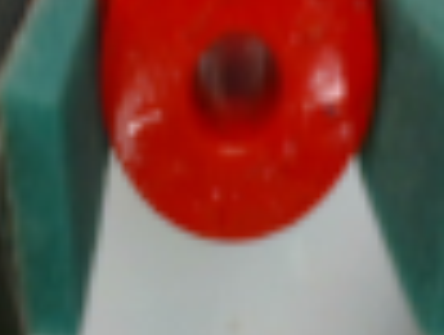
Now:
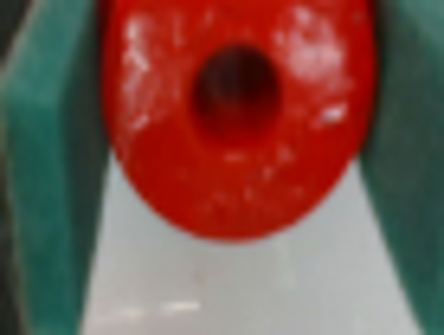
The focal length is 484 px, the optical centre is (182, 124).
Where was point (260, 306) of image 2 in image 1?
out of view
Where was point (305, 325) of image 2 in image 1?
out of view
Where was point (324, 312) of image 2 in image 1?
out of view
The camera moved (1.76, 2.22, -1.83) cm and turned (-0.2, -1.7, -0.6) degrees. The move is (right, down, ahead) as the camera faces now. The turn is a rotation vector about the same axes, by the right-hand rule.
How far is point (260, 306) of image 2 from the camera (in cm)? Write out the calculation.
In image 1: out of view, so can't triangulate
Estimated depth ≈ 39.9 cm
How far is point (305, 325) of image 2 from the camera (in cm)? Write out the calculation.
In image 1: out of view, so can't triangulate
Estimated depth ≈ 40.9 cm
